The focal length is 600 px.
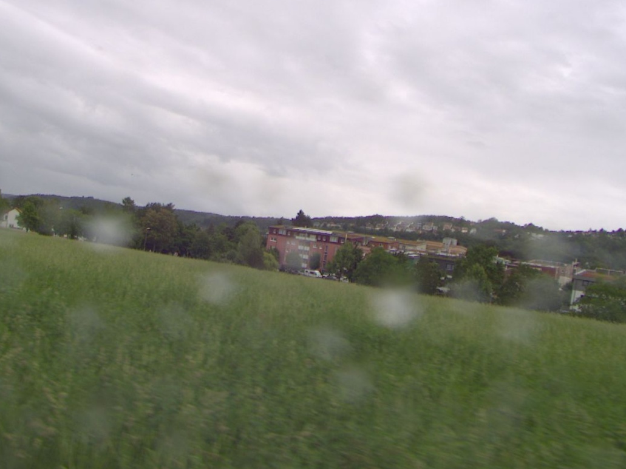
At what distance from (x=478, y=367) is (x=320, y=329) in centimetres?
258

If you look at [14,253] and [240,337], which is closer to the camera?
[240,337]

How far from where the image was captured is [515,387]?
6709mm

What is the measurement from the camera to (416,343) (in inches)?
355

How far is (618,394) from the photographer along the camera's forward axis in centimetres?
764

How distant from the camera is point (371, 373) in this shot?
6.86 meters

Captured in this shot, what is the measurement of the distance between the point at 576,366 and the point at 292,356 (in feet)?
15.0

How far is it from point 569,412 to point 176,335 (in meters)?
3.97

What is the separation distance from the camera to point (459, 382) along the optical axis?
6.40 metres

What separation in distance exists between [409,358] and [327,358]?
1.17 metres

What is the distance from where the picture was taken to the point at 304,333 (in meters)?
7.92

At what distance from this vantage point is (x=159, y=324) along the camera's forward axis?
23.1 feet

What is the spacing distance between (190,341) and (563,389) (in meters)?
4.27

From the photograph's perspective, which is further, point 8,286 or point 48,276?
point 48,276

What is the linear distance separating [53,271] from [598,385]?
9391 millimetres

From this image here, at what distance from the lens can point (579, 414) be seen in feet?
19.5

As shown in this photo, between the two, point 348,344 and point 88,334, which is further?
point 348,344

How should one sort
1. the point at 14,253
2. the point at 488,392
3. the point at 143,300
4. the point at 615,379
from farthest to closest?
1. the point at 14,253
2. the point at 143,300
3. the point at 615,379
4. the point at 488,392

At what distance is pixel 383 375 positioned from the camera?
6624 mm

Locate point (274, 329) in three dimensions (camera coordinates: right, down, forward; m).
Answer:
(-0.52, 1.22, 8.01)

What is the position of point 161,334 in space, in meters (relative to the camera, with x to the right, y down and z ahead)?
(-1.75, 1.10, 6.74)

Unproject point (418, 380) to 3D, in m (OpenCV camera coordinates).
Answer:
(1.06, 1.43, 6.23)

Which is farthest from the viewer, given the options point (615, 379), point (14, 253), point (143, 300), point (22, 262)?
point (14, 253)
